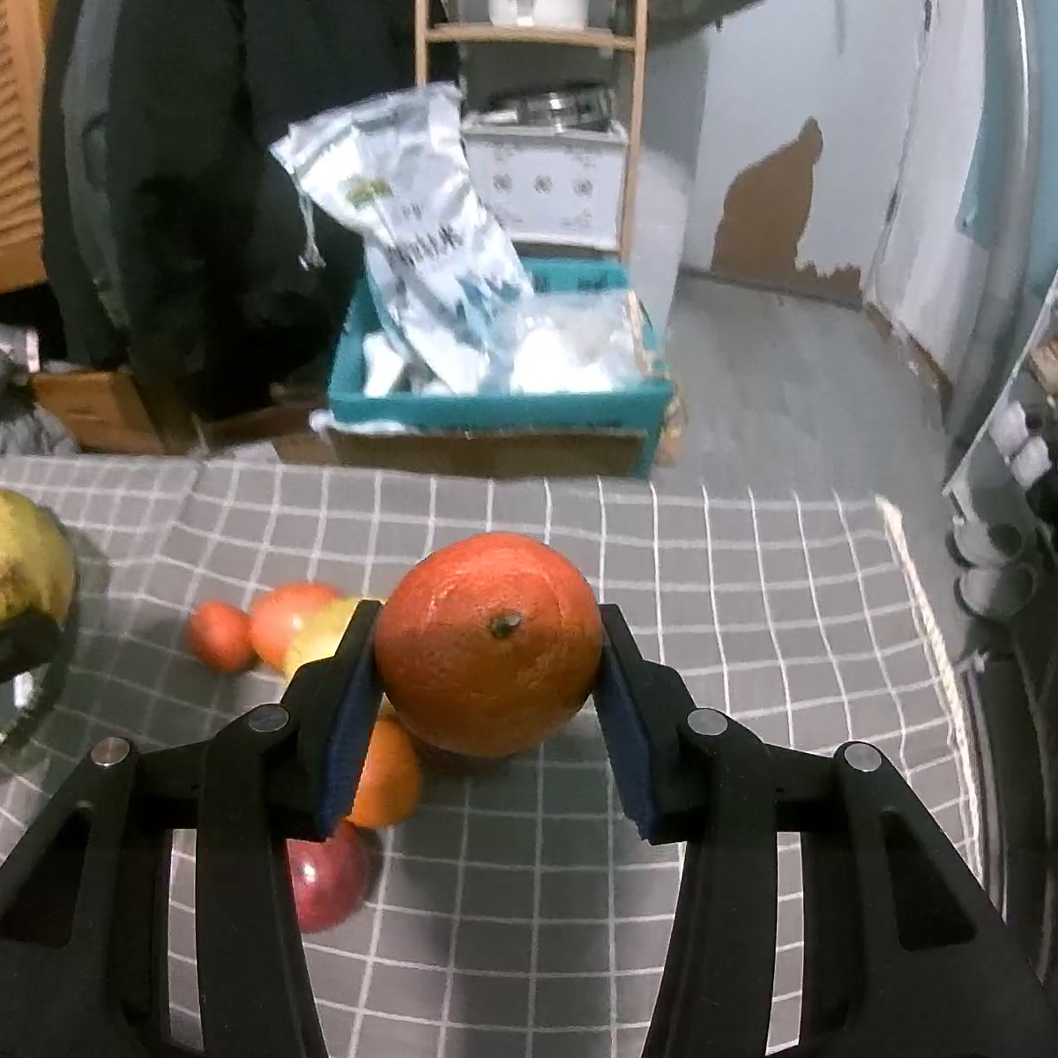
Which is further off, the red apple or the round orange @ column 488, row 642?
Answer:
The red apple
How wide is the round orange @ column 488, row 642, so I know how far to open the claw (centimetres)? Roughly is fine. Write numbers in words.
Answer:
Four centimetres
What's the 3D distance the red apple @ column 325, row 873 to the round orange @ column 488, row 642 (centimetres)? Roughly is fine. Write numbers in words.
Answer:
Nineteen centimetres
